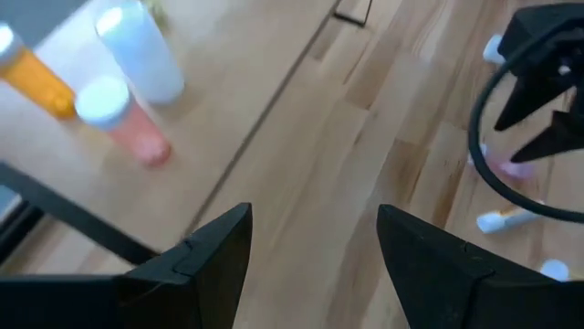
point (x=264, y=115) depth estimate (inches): 9
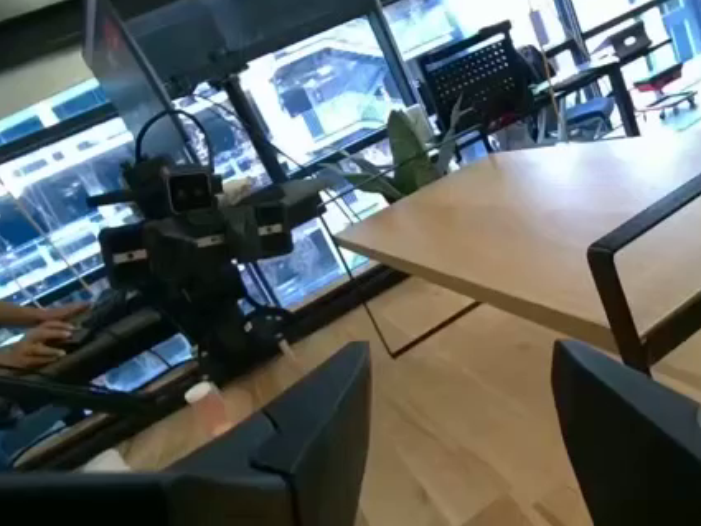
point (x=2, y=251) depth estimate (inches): 113
